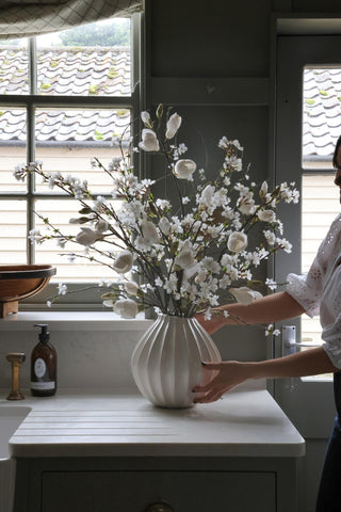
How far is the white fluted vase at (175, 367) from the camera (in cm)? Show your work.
Endpoints: (197, 322), (147, 400)
True size ≈ 25.4 cm
Size in pixels = sqrt((197 - 147)^2 + (400 - 322)^2) = 93 px
Focal length ≈ 670 px
Depth = focal length * true size / size in pixels = 670 * 25.4 / 93 = 183.0 cm
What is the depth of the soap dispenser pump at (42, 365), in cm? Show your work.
Endpoints: (43, 324), (43, 397)
True size ≈ 22.3 cm
Size in pixels = 397 - 324 = 73 px
Depth = focal length * true size / size in pixels = 670 * 22.3 / 73 = 204.7 cm
